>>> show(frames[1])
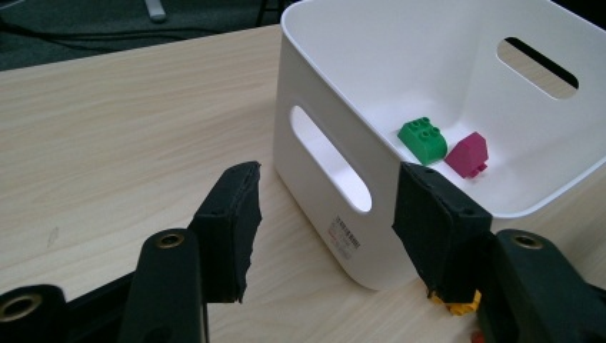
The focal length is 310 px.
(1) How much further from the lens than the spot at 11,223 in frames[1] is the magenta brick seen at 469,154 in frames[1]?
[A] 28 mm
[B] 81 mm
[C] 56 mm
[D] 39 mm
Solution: [B]
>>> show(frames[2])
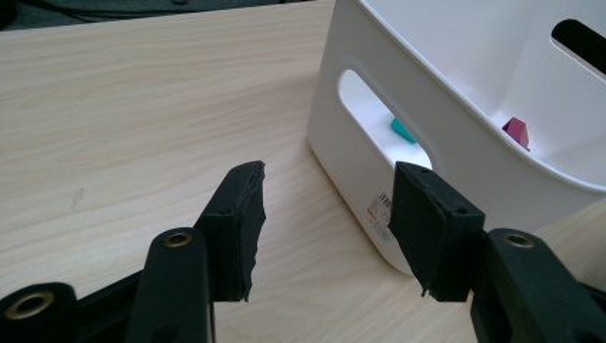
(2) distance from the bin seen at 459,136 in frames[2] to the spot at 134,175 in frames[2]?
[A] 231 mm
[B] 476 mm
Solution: [A]
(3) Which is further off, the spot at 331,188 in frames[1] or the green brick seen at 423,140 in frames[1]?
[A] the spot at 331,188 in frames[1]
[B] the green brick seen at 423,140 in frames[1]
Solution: [B]
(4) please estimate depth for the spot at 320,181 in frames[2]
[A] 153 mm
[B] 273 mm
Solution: [B]
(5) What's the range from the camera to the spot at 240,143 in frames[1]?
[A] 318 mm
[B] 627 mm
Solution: [A]
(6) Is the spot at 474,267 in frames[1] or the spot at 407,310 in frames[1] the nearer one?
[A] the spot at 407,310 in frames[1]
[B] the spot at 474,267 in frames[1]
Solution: [B]
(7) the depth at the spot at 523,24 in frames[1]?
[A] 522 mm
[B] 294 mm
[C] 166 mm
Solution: [B]
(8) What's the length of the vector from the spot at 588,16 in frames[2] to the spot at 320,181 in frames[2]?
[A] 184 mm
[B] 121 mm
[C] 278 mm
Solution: [C]
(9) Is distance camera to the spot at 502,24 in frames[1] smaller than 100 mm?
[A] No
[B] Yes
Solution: [A]
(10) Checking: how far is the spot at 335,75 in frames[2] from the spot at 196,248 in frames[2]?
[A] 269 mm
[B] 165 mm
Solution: [B]
